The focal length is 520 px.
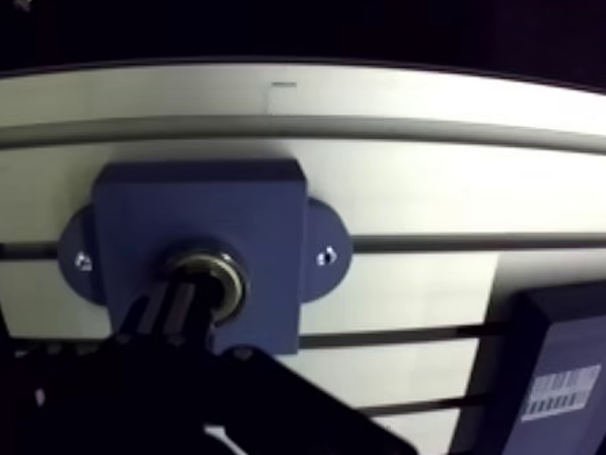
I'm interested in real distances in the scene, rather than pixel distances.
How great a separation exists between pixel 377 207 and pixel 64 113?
130 millimetres

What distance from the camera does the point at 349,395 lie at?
257mm

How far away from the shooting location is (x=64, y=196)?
19.4 centimetres

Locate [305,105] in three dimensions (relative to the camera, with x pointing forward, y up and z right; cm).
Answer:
(19.3, 4.6, 0.1)

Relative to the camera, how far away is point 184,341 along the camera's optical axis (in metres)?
0.128

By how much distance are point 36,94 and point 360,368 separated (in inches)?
7.55

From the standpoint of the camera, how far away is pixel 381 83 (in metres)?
0.194

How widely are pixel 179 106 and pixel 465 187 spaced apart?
0.401 feet

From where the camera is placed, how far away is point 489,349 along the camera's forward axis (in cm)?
25.8

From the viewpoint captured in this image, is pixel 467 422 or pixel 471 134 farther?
pixel 467 422

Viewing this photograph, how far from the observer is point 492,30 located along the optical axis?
0.632 ft

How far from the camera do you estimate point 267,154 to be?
0.199 m

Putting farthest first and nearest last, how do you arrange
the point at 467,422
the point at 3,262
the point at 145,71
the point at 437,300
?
the point at 467,422 → the point at 437,300 → the point at 3,262 → the point at 145,71

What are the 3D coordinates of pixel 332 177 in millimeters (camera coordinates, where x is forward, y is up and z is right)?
(207, 20, 12)

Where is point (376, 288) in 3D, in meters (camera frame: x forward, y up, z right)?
(0.231, -0.027, 0.033)

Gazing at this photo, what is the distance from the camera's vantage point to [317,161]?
8.01 inches

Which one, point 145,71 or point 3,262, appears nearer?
point 145,71

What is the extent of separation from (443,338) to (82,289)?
0.172 meters

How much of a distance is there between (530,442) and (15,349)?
0.997 feet

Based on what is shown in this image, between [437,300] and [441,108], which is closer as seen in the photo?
[441,108]

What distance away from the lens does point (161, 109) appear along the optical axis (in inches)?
7.32

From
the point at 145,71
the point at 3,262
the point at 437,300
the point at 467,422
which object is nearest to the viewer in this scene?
the point at 145,71

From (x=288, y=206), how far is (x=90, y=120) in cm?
8.2
